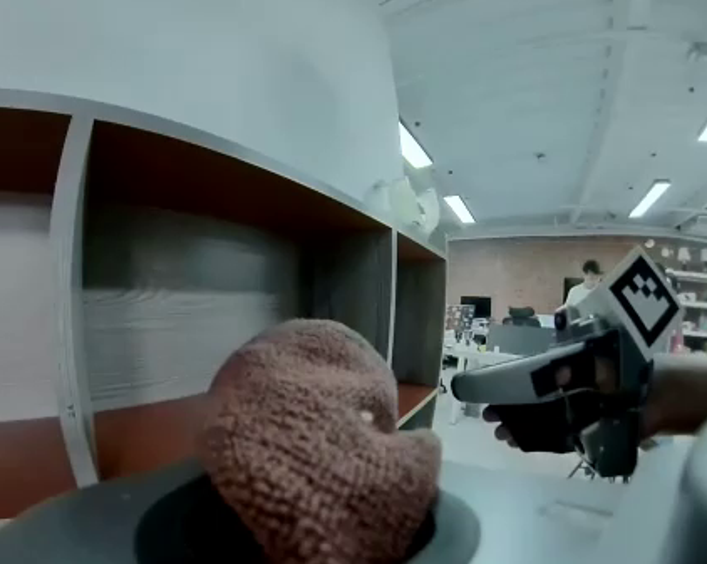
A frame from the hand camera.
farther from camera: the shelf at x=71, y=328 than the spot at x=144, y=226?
no

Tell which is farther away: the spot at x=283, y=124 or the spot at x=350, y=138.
the spot at x=350, y=138

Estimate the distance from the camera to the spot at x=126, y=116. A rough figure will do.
9 cm

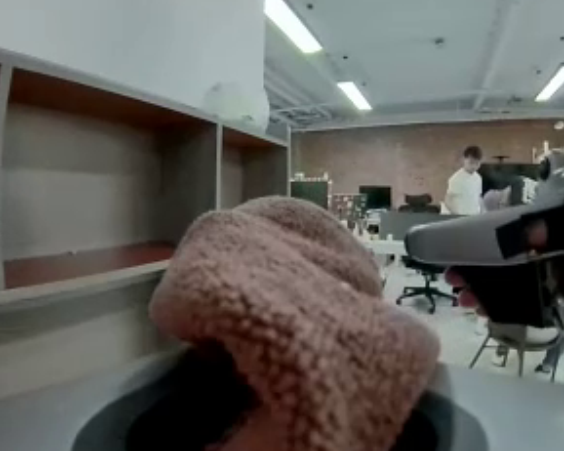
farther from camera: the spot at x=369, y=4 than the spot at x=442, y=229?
yes

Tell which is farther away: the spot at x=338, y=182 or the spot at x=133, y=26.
the spot at x=338, y=182

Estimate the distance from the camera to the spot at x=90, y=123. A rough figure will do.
38 cm

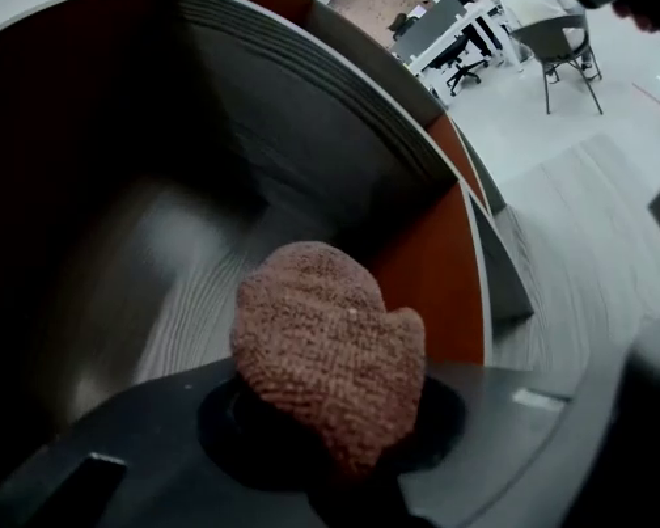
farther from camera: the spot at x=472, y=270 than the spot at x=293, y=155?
no

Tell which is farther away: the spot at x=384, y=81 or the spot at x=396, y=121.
the spot at x=384, y=81

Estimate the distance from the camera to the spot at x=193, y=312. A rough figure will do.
12 cm

